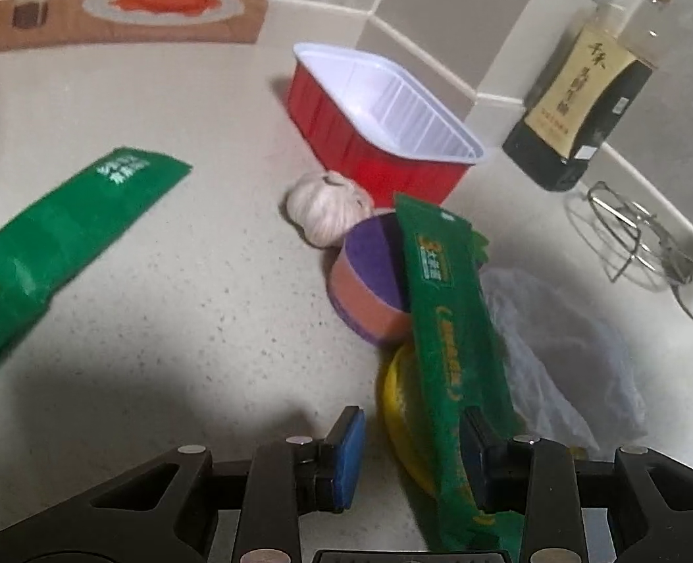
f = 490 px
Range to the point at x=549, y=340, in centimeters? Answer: 26.2 cm
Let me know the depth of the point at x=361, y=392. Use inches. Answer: 9.1 in
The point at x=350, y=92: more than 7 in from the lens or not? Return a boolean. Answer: true
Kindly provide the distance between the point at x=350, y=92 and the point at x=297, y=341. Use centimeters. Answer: 27.8 cm
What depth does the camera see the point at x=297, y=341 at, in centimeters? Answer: 24.0 cm
